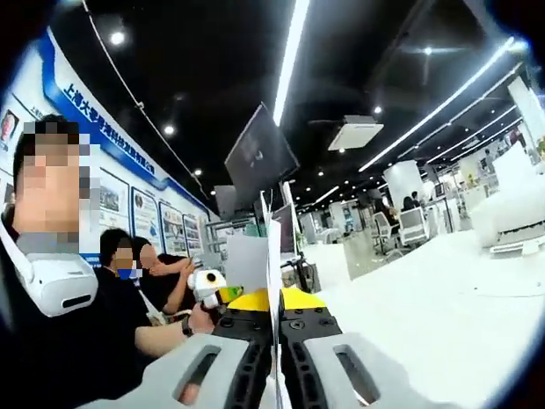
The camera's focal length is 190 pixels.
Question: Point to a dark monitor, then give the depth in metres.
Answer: (260, 156), 0.9 m

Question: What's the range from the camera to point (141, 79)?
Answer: 1.4 m

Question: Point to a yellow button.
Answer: I'd need a view that shows the yellow button, and this one doesn't.

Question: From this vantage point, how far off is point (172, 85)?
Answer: 1.7 m

